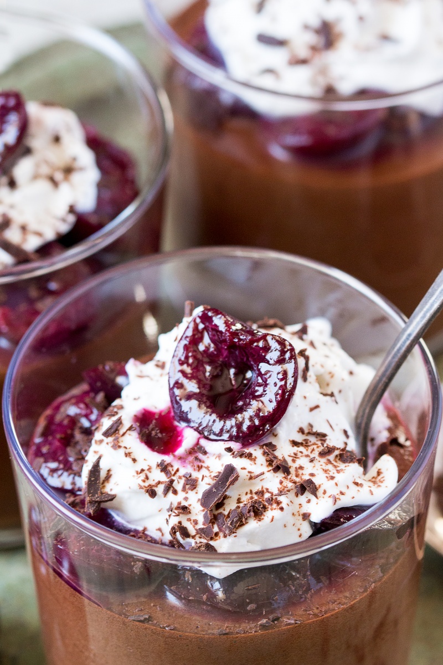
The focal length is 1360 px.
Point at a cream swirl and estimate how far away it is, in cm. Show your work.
Position in the image: (236, 472)
Endpoints: (84, 485), (382, 432)
Size in pixels = √((382 − 84)² + (485 − 432)²) = 303 px
True size ≈ 5.2 cm
Depth = focal length × true size / size in pixels = 1360 × 5.2 / 303 = 23.3 cm
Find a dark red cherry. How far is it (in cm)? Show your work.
Position in the image: (230, 378)
Endpoints: (184, 333), (277, 421)
Size in pixels = √((277 − 184)² + (421 − 333)²) = 128 px
True size ≈ 2.3 cm
Depth = focal length × true size / size in pixels = 1360 × 2.3 / 128 = 24.4 cm
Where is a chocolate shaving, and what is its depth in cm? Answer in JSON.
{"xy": [96, 489], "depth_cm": 23.2}
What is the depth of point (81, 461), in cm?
24.3
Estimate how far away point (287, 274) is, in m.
0.270
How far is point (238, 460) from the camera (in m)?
0.232
